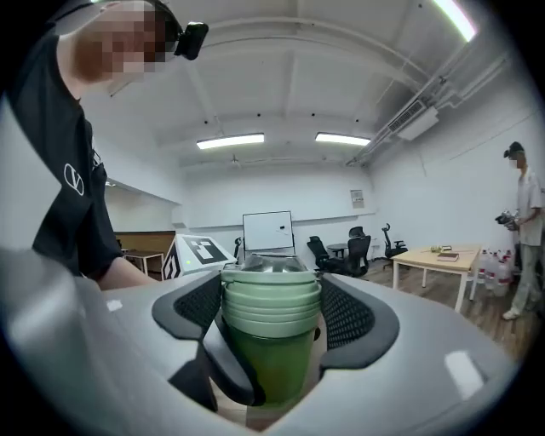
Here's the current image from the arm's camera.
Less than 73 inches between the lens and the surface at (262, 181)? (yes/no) no
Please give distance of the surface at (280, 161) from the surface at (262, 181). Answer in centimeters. About 78.4 centimeters.
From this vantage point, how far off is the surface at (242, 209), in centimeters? The depth is 342.8 centimeters.
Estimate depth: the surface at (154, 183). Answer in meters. Approximately 2.147 meters.
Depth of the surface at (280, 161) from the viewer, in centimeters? Around 351.6 centimeters.
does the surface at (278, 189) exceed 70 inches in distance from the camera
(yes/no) yes
